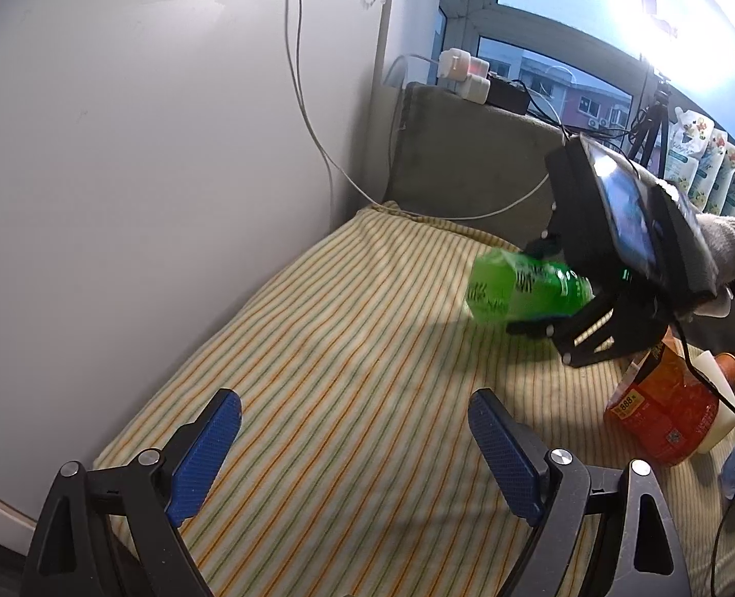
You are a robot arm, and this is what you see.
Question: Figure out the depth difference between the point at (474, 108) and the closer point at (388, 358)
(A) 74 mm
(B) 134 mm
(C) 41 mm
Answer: B

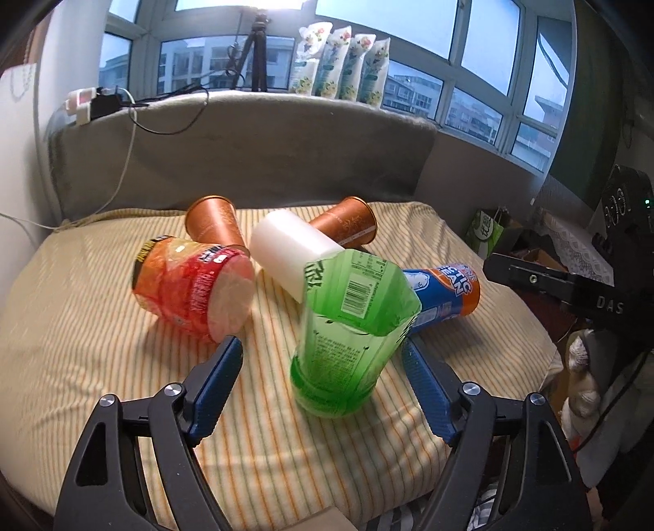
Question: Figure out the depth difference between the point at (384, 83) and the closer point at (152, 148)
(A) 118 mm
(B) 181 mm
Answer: B

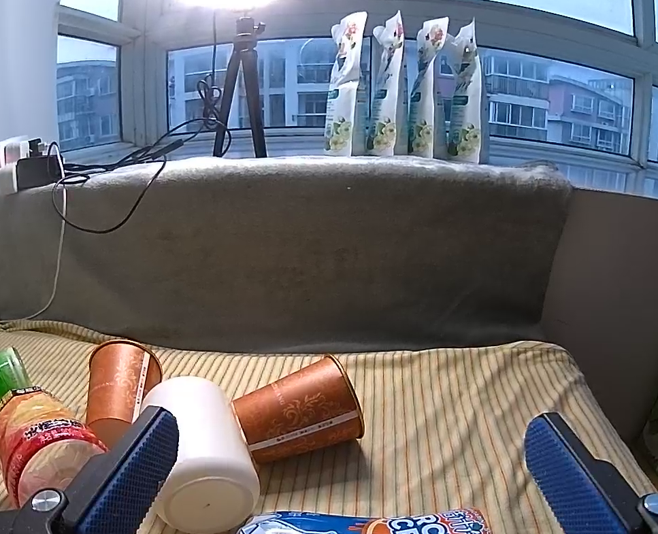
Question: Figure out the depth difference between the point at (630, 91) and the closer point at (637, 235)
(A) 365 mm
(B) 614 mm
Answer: B

